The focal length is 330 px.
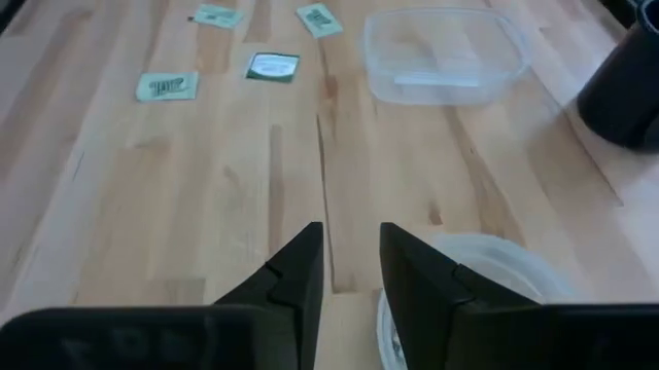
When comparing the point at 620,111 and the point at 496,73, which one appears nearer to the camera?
the point at 620,111

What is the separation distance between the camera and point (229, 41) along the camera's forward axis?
1.245 feet

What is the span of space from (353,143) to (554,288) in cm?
18.3

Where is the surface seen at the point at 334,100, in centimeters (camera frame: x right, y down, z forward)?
(0.8, -8.3, 32.5)

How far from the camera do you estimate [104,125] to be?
31.4cm

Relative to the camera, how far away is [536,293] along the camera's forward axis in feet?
0.730

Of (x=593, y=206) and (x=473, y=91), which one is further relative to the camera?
(x=473, y=91)

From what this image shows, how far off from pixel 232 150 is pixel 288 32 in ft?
0.579

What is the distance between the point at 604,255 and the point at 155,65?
43.9 centimetres

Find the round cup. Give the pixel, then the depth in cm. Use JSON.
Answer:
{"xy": [505, 261], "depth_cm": 23.5}

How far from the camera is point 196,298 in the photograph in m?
0.226

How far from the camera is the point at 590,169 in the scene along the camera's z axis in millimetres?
276

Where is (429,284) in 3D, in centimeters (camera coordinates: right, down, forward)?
(2.2, 2.0, 7.0)

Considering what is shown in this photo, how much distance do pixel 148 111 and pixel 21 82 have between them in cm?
15.6

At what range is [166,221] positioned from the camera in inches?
10.15

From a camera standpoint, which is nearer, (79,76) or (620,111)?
(620,111)

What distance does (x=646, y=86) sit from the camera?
0.249m

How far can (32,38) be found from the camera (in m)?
0.391
